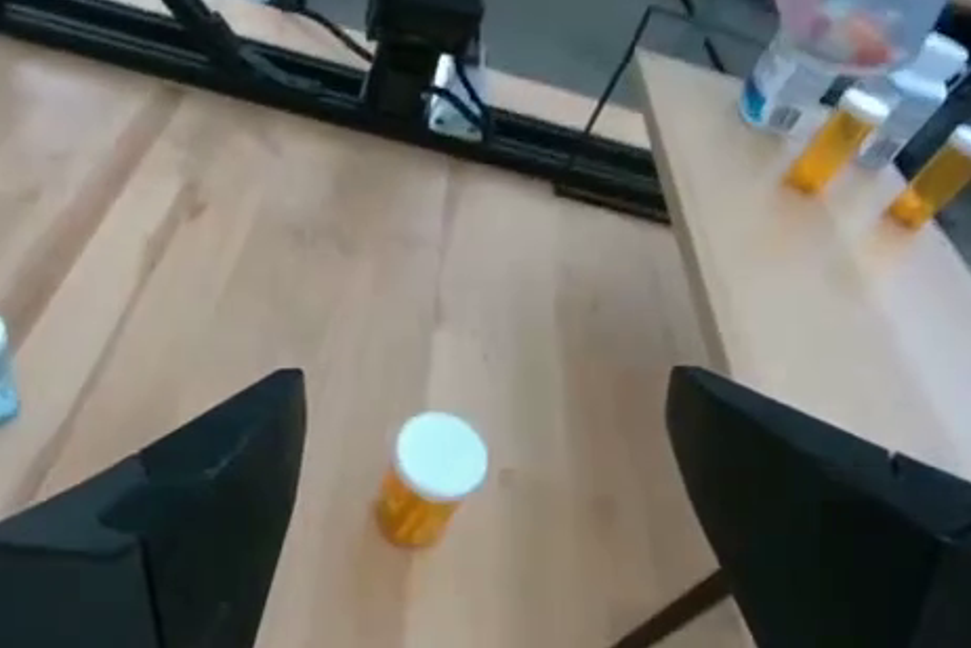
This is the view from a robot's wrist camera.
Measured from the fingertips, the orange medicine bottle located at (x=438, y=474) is 217mm away.
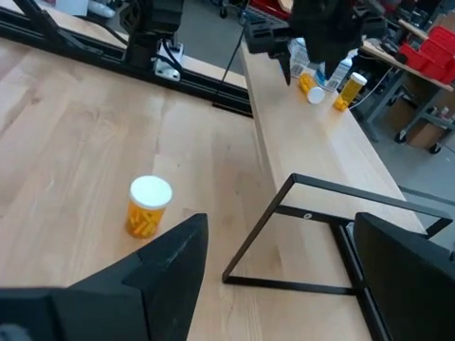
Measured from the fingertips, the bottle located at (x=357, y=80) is 434mm away.
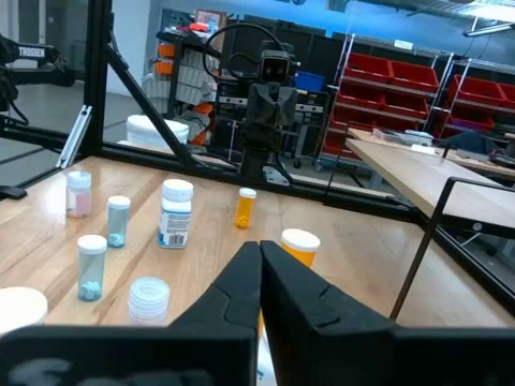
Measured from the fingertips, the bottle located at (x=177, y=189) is 335mm away.
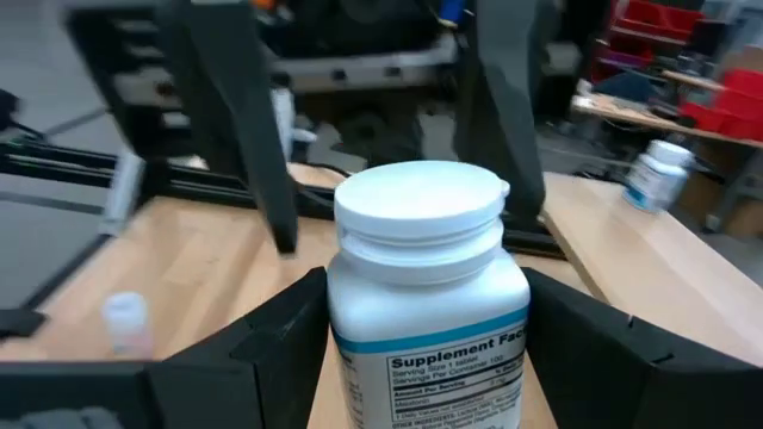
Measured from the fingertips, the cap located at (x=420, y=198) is 34mm away.
